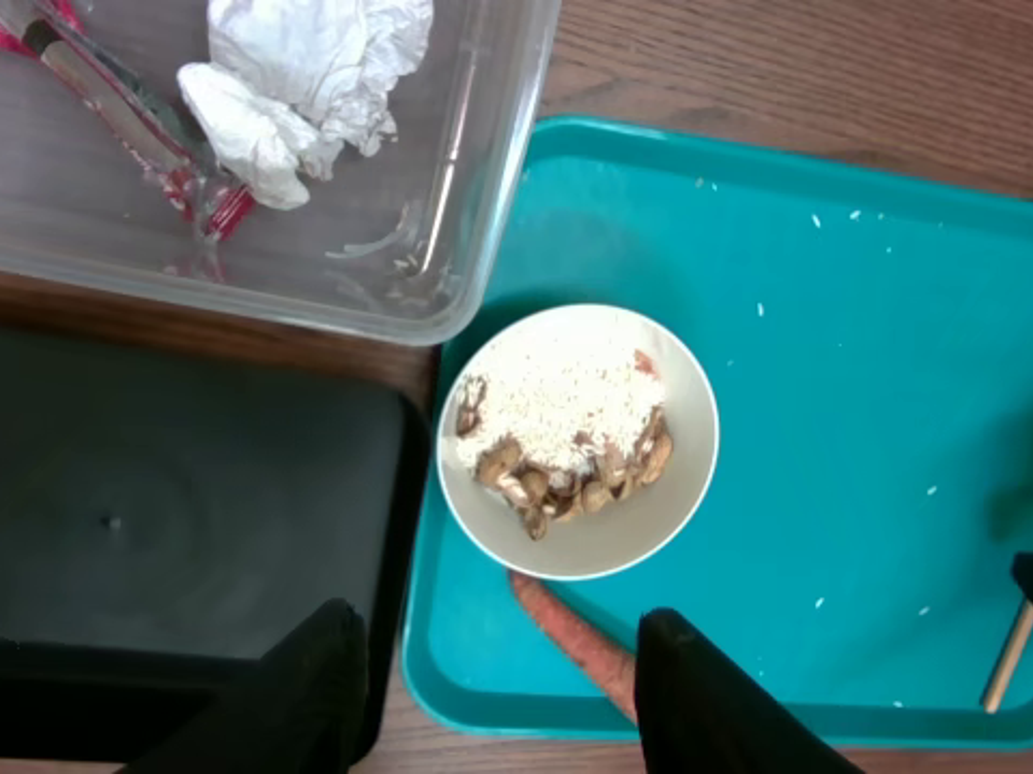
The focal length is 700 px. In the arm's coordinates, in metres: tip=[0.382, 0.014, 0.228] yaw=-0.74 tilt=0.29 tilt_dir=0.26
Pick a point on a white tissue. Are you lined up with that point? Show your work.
White tissue: at (313, 54)
Where the gripper would land: (420, 356)
Error right in the picture ≈ -0.039 m
Error up in the picture ≈ 0.116 m
Picture right, in the arm's axes = (cos(yaw), sin(yaw)) = (cos(-0.74), sin(-0.74)) = (0.738, -0.674)
Picture up, in the arm's axes = (-sin(yaw), cos(yaw)) = (0.674, 0.738)
Move = error right * picture right + error up * picture up = -0.039 * (0.738, -0.674) + 0.116 * (0.674, 0.738) = (0.049, 0.112) m
Target = tip + move = (0.382, 0.014) + (0.049, 0.112) = (0.431, 0.126) m
Distance to move = sqrt(0.049^2 + 0.112^2) = 0.122 m
Lined up (within 0.02 m)? 0.122 >= 0.02, so no
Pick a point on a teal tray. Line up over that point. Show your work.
Teal tray: at (900, 310)
Where the gripper would land: (420, 356)
Error right in the picture ≈ 0.239 m
Error up in the picture ≈ 0.021 m
Picture right, in the arm's axes = (cos(yaw), sin(yaw)) = (cos(-0.74), sin(-0.74)) = (0.738, -0.674)
Picture up, in the arm's axes = (-sin(yaw), cos(yaw)) = (0.674, 0.738)
Move = error right * picture right + error up * picture up = 0.239 * (0.738, -0.674) + 0.021 * (0.674, 0.738) = (0.191, -0.146) m
Target = tip + move = (0.382, 0.014) + (0.191, -0.146) = (0.573, -0.132) m
Distance to move = sqrt(0.191^2 + (-0.146)^2) = 0.240 m
Lined up to begin with (within 0.02 m)? 0.240 >= 0.02, so no
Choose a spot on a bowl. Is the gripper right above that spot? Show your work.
Bowl: at (595, 545)
Where the gripper would land: (420, 356)
Error right in the picture ≈ 0.076 m
Error up in the picture ≈ -0.082 m
Picture right, in the arm's axes = (cos(yaw), sin(yaw)) = (cos(-0.74), sin(-0.74)) = (0.738, -0.674)
Picture up, in the arm's axes = (-sin(yaw), cos(yaw)) = (0.674, 0.738)
Move = error right * picture right + error up * picture up = 0.076 * (0.738, -0.674) + (-0.082) * (0.674, 0.738) = (0.001, -0.112) m
Target = tip + move = (0.382, 0.014) + (0.001, -0.112) = (0.383, -0.098) m
Distance to move = sqrt(0.001^2 + (-0.112)^2) = 0.112 m
Lined up (within 0.02 m)? 0.112 >= 0.02, so no
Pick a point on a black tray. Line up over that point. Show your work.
Black tray: at (102, 506)
Where the gripper would land: (420, 356)
Error right in the picture ≈ -0.142 m
Error up in the picture ≈ -0.066 m
Picture right, in the arm's axes = (cos(yaw), sin(yaw)) = (cos(-0.74), sin(-0.74)) = (0.738, -0.674)
Picture up, in the arm's axes = (-sin(yaw), cos(yaw)) = (0.674, 0.738)
Move = error right * picture right + error up * picture up = -0.142 * (0.738, -0.674) + (-0.066) * (0.674, 0.738) = (-0.149, 0.047) m
Target = tip + move = (0.382, 0.014) + (-0.149, 0.047) = (0.233, 0.061) m
Distance to move = sqrt((-0.149)^2 + 0.047^2) = 0.156 m
Lined up to begin with (within 0.02 m)? 0.156 >= 0.02, so no
